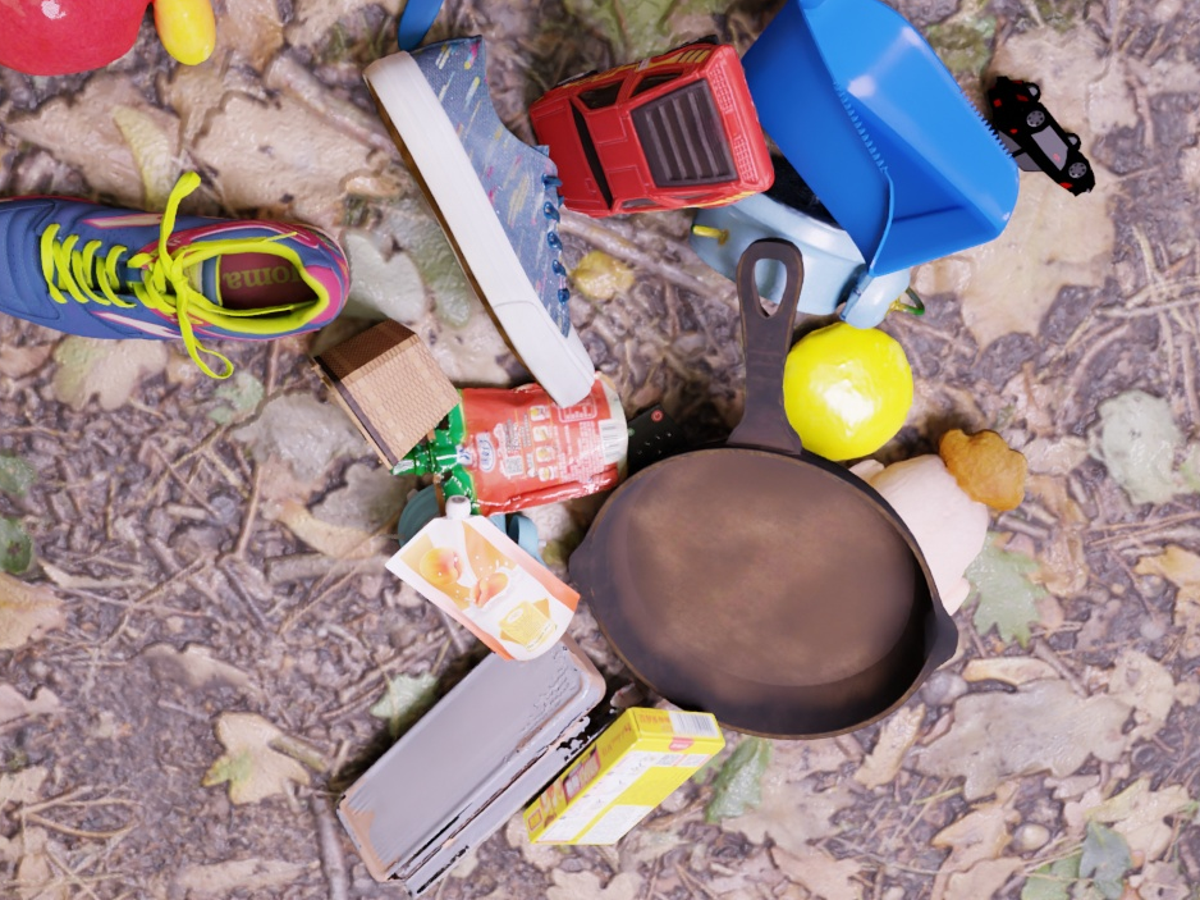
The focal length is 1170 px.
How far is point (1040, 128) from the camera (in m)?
0.714
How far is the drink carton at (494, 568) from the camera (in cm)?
76.0
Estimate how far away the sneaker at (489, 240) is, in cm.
70.1
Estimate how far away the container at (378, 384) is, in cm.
71.8
